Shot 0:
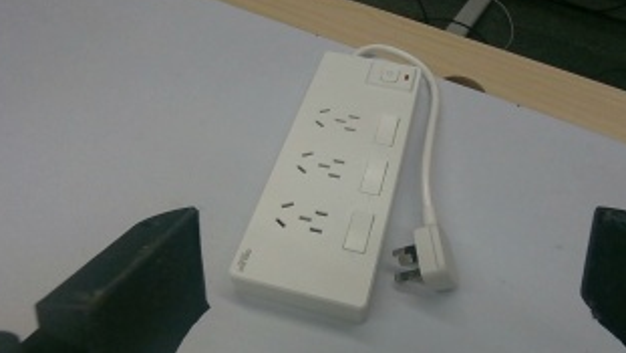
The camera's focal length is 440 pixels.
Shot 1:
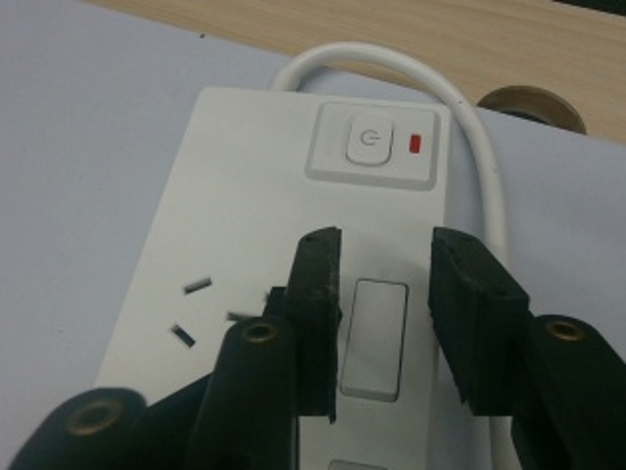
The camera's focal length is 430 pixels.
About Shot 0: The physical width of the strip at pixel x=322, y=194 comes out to 8 cm.
